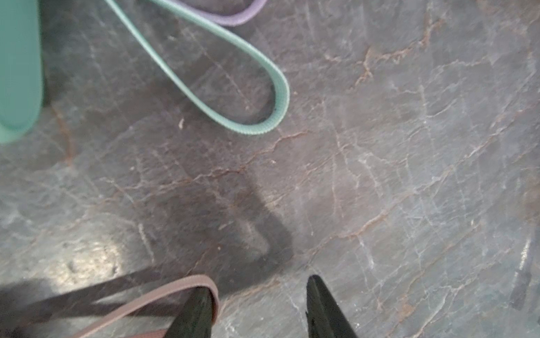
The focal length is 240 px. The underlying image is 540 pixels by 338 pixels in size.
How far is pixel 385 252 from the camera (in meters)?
0.129

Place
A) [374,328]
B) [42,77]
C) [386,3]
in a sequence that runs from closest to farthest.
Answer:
[42,77] → [386,3] → [374,328]

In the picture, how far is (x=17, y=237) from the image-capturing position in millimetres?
70

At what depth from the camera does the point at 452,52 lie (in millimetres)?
111

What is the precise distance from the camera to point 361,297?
0.433 feet

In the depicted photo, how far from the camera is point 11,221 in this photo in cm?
6.8

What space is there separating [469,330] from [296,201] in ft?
0.604

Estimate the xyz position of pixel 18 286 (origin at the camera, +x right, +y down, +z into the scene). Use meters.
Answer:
(-0.084, 0.036, 0.073)

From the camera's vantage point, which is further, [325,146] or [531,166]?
[531,166]

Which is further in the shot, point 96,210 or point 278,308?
point 278,308

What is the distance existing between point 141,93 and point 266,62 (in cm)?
4.0

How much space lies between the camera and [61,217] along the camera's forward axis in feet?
0.239

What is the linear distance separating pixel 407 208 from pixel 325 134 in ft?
0.210

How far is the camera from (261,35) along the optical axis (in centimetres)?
8.1

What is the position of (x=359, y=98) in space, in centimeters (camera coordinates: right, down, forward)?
(3.7, -2.7, 10.0)

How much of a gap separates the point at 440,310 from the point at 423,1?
170 millimetres

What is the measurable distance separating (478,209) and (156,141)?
17.9 centimetres

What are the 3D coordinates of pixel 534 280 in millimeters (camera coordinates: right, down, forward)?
(204, 81, 194)

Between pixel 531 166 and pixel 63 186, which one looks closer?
pixel 63 186

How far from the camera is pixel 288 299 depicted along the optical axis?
0.375 ft

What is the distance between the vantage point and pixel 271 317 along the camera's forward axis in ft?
0.373

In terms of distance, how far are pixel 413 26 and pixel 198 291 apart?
0.130 metres

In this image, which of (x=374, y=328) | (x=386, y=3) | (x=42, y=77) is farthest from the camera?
(x=374, y=328)
